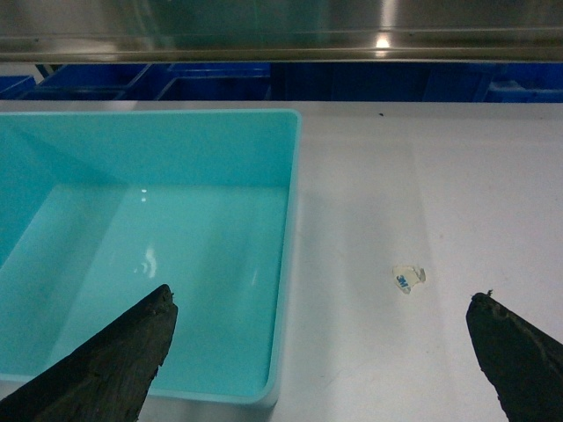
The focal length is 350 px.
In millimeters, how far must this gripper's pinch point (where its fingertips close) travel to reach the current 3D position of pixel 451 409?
218

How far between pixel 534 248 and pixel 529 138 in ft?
0.562

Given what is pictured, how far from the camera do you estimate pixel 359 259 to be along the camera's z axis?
0.334m

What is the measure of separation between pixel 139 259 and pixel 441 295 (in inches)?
11.38

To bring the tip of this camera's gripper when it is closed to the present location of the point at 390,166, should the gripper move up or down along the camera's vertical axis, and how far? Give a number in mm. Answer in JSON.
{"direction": "up", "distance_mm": 83}

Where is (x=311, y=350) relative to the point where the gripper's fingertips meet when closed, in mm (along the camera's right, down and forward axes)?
(10, 84, 182)

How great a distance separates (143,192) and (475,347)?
0.388m

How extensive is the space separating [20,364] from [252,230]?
0.231 m

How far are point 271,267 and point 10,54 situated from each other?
1.503ft

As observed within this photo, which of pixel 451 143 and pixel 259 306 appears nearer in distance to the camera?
pixel 259 306

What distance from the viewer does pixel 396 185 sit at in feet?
1.276

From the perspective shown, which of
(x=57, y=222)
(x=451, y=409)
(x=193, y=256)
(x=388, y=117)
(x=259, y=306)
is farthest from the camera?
(x=388, y=117)

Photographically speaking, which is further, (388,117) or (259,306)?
(388,117)

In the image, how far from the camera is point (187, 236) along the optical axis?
0.368m

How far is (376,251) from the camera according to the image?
13.28 inches

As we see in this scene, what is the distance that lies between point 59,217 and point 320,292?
12.10 inches

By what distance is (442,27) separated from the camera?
38.5 cm

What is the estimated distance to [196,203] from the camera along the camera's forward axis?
39.4cm

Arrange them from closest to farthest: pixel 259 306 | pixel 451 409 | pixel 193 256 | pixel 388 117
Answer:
pixel 451 409, pixel 259 306, pixel 193 256, pixel 388 117

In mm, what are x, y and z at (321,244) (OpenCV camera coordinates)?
(33, 26, 346)

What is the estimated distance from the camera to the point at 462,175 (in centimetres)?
39.4

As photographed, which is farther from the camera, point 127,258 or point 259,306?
point 127,258

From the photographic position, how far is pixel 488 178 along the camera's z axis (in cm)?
38.9

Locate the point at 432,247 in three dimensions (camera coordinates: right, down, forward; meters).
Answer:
(0.138, 0.028, 0.337)

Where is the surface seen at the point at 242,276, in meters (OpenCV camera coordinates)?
(-0.044, 0.055, 0.336)

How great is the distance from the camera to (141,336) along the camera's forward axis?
3.11 inches

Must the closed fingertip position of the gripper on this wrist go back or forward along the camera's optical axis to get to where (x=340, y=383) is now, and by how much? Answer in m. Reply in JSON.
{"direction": "forward", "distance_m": 0.165}
